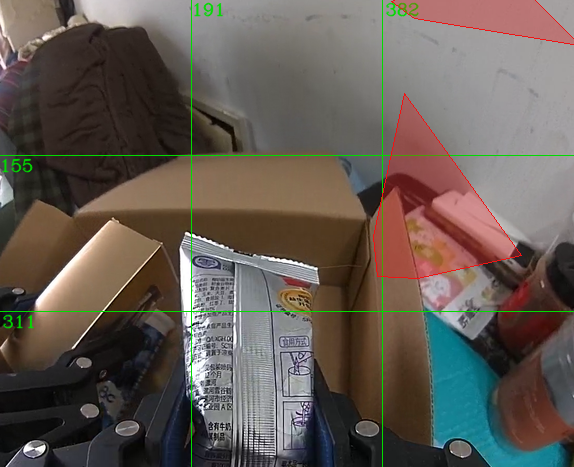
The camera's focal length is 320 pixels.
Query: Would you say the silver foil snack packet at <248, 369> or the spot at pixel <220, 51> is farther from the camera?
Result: The spot at pixel <220, 51>.
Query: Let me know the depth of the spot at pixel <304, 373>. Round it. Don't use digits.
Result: Four inches.
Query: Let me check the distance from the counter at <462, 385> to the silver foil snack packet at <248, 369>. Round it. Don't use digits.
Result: Nine inches.
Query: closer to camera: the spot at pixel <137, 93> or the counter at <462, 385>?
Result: The counter at <462, 385>.
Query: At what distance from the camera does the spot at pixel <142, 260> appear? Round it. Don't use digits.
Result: Six inches.
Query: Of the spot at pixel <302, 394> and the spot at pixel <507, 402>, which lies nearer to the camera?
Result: The spot at pixel <302, 394>.
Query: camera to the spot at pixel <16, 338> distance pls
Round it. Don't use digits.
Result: Four inches.
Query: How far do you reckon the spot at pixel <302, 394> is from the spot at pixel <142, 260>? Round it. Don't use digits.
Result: Four inches.
